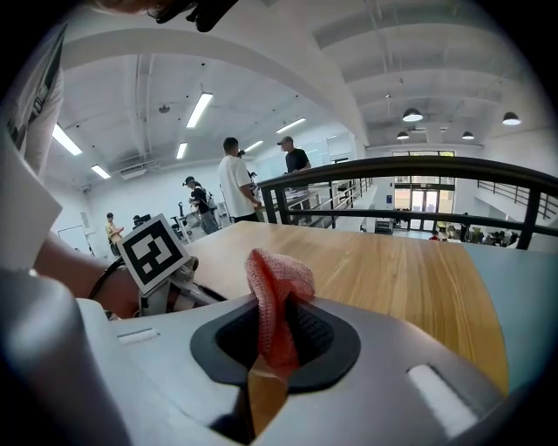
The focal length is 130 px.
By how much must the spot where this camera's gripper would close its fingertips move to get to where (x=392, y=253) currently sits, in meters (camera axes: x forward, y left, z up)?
(0.191, -0.328, -0.021)

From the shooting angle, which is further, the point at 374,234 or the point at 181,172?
the point at 181,172

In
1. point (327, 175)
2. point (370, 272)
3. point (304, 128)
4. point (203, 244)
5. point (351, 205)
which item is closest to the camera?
point (370, 272)

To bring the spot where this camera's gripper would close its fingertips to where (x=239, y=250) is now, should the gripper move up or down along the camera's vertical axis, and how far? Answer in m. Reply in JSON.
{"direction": "down", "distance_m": 0.050}

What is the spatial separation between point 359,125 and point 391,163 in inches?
217.17

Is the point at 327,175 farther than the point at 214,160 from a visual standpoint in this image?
No

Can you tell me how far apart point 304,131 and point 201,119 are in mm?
3930

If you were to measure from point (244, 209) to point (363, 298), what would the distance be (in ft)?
4.537

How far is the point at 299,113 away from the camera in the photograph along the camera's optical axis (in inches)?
162.35

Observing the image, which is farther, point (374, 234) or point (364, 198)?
point (364, 198)

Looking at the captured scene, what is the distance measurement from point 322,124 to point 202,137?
4.741 meters

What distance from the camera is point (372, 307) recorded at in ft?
0.611

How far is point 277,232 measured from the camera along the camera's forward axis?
2.113ft

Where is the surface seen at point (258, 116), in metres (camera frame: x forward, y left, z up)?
(4.017, 0.715, 4.083)

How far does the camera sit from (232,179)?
4.297ft

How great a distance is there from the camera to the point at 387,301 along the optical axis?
184 millimetres

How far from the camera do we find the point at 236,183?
4.349 feet

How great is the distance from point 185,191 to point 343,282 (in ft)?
21.508

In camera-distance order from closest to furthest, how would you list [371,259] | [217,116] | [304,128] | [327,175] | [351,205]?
[371,259] < [327,175] < [351,205] < [217,116] < [304,128]

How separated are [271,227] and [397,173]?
0.642m

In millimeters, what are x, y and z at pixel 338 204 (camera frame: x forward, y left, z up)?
(2225, -1089, 401)

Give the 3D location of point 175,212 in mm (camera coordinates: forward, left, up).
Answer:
(4824, 4378, 625)

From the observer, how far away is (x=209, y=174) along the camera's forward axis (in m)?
5.605

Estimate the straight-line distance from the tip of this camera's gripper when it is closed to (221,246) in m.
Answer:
0.603

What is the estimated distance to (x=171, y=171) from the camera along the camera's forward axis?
14.659 ft

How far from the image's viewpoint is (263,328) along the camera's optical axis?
0.249 feet

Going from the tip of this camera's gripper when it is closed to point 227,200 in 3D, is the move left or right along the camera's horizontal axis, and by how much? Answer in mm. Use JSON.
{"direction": "left", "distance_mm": 584}
